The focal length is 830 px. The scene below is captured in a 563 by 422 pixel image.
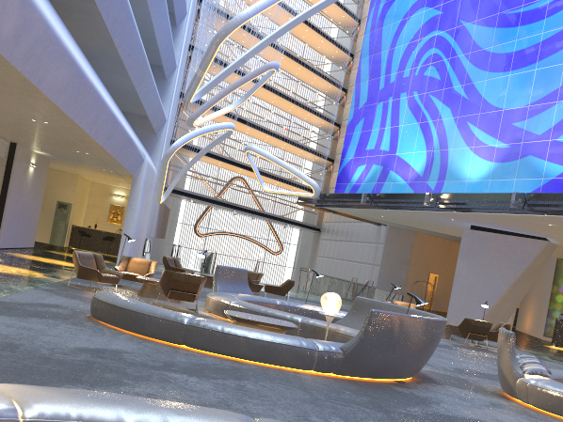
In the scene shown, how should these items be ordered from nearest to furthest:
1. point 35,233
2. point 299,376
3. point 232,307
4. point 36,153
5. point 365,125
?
point 299,376 < point 232,307 < point 36,153 < point 35,233 < point 365,125

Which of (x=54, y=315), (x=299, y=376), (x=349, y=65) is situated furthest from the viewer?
(x=349, y=65)

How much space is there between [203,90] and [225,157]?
1991cm

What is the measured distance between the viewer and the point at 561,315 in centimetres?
3392

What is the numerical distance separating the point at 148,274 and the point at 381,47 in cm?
2434

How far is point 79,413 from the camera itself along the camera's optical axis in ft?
14.8

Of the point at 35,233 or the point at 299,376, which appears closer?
the point at 299,376

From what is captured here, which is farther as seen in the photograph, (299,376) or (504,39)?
(504,39)

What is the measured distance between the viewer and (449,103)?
34.0m

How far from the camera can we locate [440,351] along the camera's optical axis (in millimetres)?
19008

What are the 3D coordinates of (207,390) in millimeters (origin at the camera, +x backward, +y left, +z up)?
(-8175, 731, -1779)

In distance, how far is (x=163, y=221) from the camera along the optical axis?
5076 cm

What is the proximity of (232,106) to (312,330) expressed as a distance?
59.1 ft

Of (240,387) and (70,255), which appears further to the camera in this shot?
(70,255)

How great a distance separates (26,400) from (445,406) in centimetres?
704

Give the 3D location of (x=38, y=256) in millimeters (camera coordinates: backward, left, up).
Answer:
(-26305, 7831, -1451)

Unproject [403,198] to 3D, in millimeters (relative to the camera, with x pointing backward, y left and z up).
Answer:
(-32727, -4669, 461)

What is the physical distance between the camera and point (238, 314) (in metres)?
13.5

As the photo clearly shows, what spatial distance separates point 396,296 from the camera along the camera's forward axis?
1634 inches

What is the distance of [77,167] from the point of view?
3335 centimetres

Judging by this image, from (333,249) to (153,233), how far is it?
52.4 feet

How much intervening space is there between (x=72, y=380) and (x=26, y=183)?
22163mm

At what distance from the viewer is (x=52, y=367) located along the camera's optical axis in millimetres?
7691
